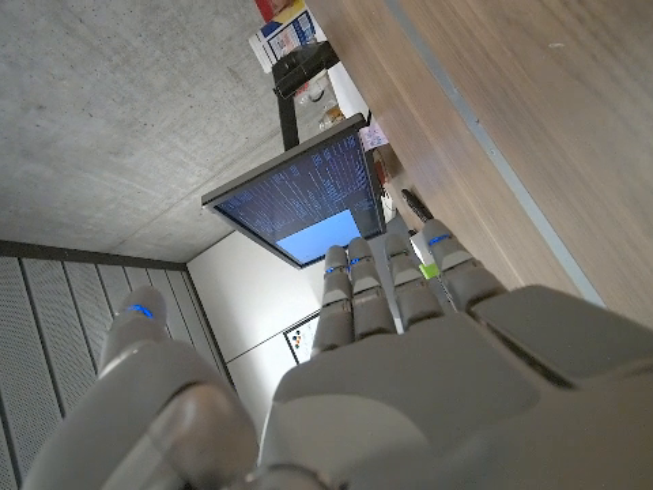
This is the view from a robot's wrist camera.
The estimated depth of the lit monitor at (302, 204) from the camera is 30.3 in.
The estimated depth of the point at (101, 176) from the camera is 51.0 in.
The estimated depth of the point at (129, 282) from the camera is 73.7 in.
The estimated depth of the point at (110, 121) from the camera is 43.5 in.
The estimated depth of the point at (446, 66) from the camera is 10.3 in.
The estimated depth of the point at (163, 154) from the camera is 54.8 in.
